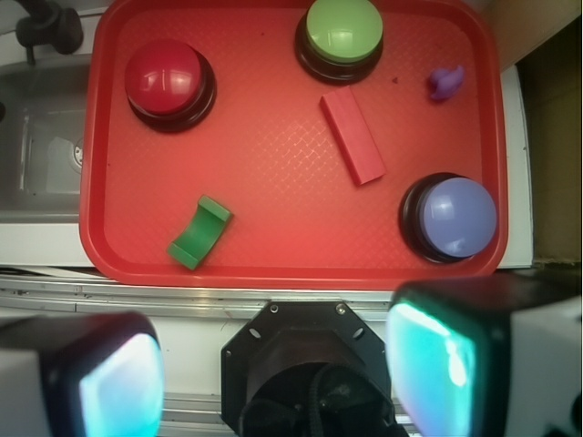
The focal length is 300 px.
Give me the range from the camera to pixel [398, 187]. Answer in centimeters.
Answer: 29.8 centimeters, roughly.
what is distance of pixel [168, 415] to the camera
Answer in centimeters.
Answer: It's roughly 28.6 centimeters from the lens.
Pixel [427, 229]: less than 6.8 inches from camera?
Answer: No.
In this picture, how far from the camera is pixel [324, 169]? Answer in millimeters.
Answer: It's roughly 299 millimeters from the lens.
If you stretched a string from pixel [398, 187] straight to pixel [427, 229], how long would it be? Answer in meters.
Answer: I get 0.055 meters.
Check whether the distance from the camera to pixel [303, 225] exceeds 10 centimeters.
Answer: Yes.
